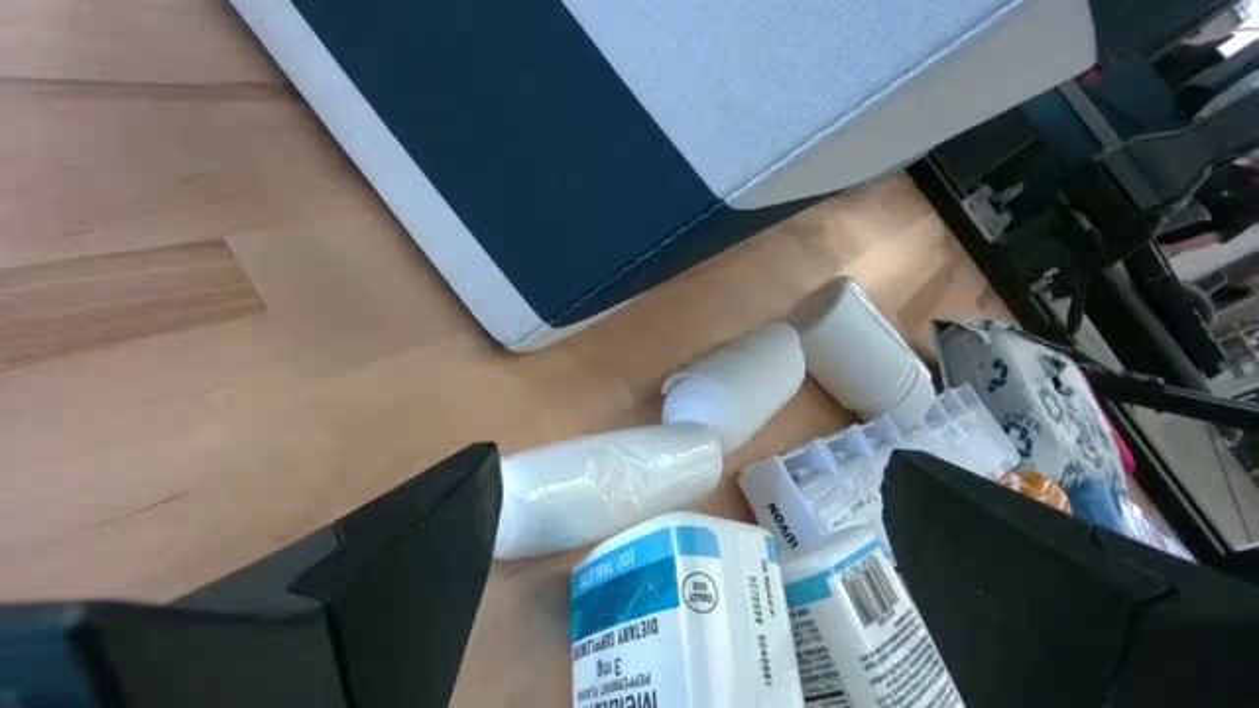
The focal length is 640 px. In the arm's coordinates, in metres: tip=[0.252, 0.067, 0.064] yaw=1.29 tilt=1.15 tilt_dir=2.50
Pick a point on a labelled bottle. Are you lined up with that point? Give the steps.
Labelled bottle: pixel (677, 610)
Going straight down, the gripper lands at: (499, 581)
Offset right in the image ≈ 0.025 m
Offset up in the image ≈ -0.011 m
Image right, in the arm's axes = (cos(yaw), sin(yaw)) = (cos(1.29), sin(1.29)) = (0.277, 0.961)
Image up, in the arm's axes = (-sin(yaw), cos(yaw)) = (-0.961, 0.277)
Move = offset right · image right + offset up · image up = 0.025 · (0.277, 0.961) + (-0.011) · (-0.961, 0.277) = (0.017, 0.021) m
Target = tip + move = (0.252, 0.067) + (0.017, 0.021) = (0.269, 0.088) m
Distance to move = √(0.017² + 0.021²) = 0.027 m
Lined up (within 0.02 m)? 0.027 ≥ 0.02, so no
